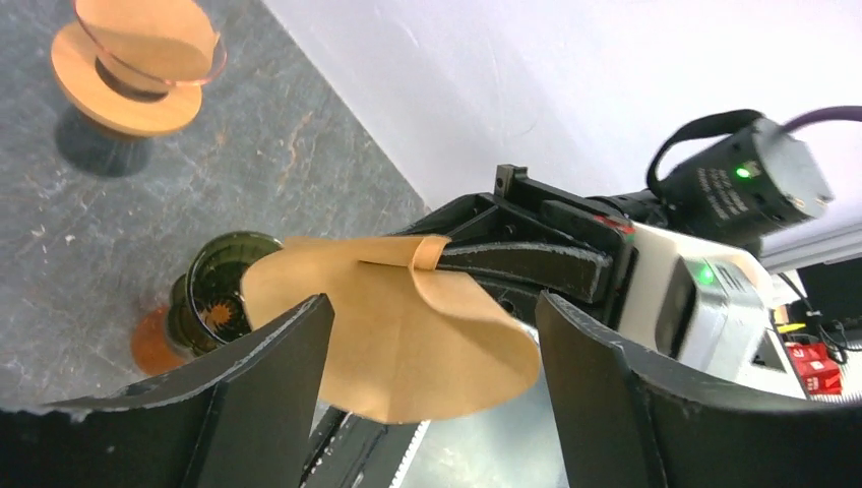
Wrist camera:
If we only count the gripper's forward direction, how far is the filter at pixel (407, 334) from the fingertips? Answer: It's 0.9 cm.
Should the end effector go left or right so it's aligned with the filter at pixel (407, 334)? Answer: Left.
